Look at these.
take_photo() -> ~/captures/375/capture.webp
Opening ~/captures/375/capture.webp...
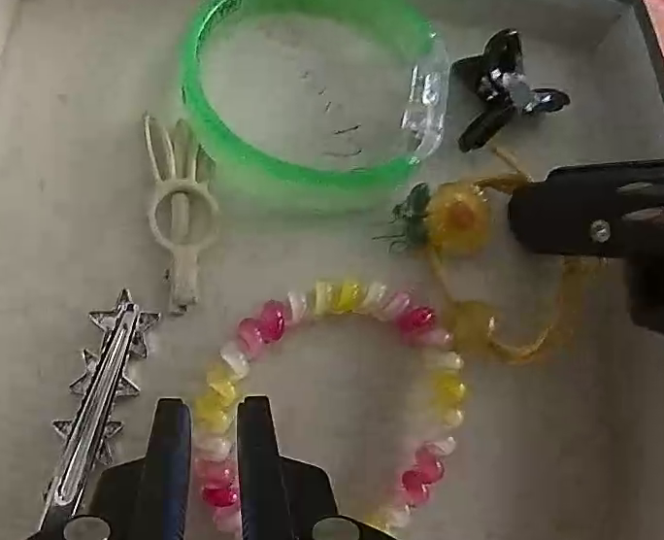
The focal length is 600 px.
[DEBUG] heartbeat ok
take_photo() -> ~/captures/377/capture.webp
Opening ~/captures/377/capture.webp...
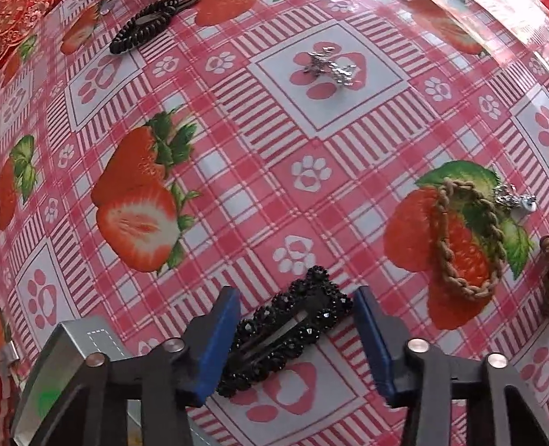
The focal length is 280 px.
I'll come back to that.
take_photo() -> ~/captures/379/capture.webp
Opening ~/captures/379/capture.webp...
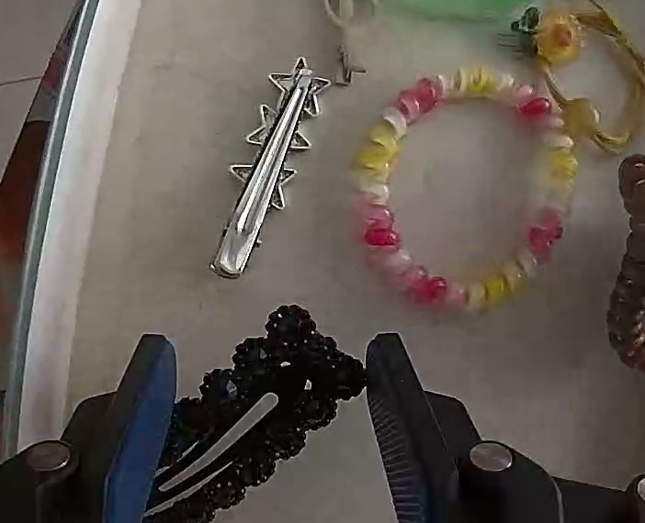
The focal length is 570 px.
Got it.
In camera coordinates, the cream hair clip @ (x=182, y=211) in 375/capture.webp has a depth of 0.148 meters.
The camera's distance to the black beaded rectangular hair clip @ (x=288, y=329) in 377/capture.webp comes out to 0.118 meters.
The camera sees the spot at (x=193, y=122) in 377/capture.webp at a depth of 0.146 meters.
